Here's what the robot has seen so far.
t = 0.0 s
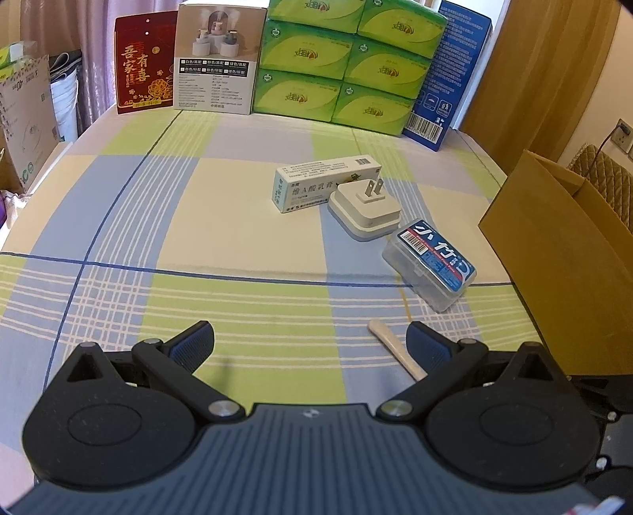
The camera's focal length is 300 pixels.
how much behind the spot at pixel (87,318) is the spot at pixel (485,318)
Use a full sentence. Seen from the camera, the spot at pixel (485,318) lies further off than the spot at pixel (87,318) by about 0.083 meters.
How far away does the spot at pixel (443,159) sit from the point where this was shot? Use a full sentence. Looking through the camera, the spot at pixel (443,159) is about 0.476 meters away.
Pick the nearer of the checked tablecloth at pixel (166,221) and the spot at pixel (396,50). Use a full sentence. When the checked tablecloth at pixel (166,221) and the spot at pixel (396,50) are compared by distance to the camera, the closer is the checked tablecloth at pixel (166,221).
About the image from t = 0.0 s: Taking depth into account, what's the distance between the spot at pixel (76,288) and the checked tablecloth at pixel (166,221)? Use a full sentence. Measured in 3D, the distance from the spot at pixel (76,288) to the checked tablecloth at pixel (166,221) is 0.106 meters.
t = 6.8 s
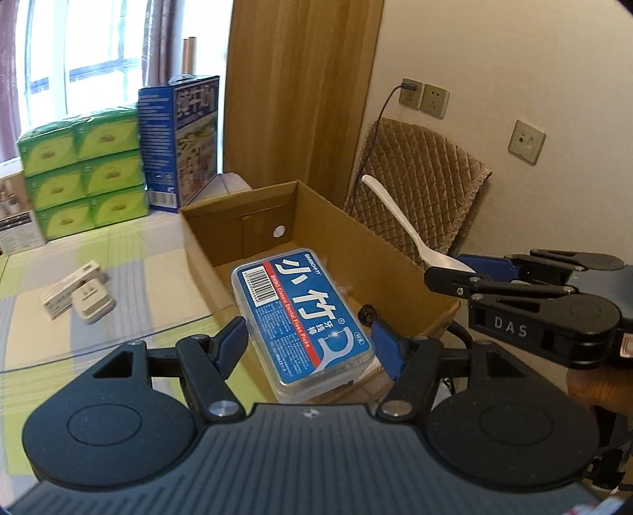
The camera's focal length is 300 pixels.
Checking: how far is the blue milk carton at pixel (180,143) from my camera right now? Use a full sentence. Along the camera's viewing axis, the blue milk carton at pixel (180,143) is 0.528 meters out.
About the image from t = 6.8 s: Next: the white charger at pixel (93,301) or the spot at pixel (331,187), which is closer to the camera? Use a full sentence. Between the white charger at pixel (93,301) and the spot at pixel (331,187), the one closer to the camera is the white charger at pixel (93,301).
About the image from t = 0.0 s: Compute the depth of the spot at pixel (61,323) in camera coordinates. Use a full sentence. The camera sees the spot at pixel (61,323) at a depth of 0.162 meters.
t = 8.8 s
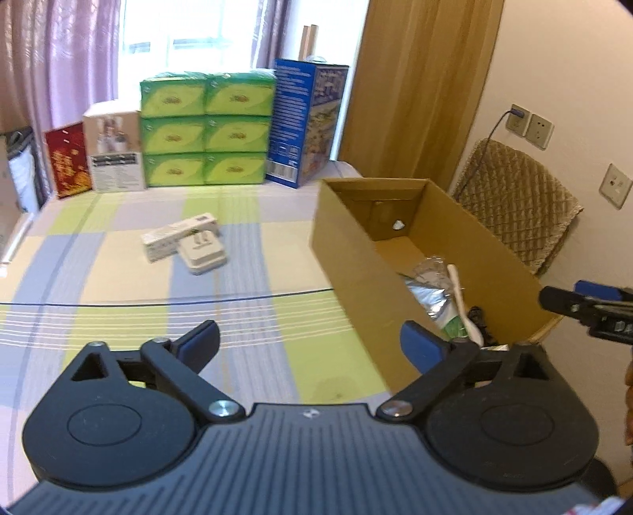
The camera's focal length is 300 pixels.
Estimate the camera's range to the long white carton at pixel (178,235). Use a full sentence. The distance from the camera to the long white carton at pixel (178,235) is 0.420 meters.
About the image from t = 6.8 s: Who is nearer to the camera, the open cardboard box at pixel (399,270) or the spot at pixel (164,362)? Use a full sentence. Comparing how far the open cardboard box at pixel (399,270) and the spot at pixel (164,362) are from the camera, the nearer is the spot at pixel (164,362).
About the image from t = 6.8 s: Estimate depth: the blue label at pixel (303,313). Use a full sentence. The blue label at pixel (303,313) sits 0.147 meters from the camera.
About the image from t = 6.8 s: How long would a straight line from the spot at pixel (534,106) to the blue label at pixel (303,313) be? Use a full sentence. Measured point to point, the spot at pixel (534,106) and the blue label at pixel (303,313) are 0.731 meters apart.
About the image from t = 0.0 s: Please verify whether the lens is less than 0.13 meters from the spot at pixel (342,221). no
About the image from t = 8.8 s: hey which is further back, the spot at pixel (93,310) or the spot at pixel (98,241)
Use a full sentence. Of the pair the spot at pixel (93,310) and the spot at pixel (98,241), the one farther out is the spot at pixel (98,241).
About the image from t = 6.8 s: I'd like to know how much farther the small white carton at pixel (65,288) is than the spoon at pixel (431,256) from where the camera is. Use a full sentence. From the camera, the small white carton at pixel (65,288) is more distant than the spoon at pixel (431,256) by 0.123 meters.
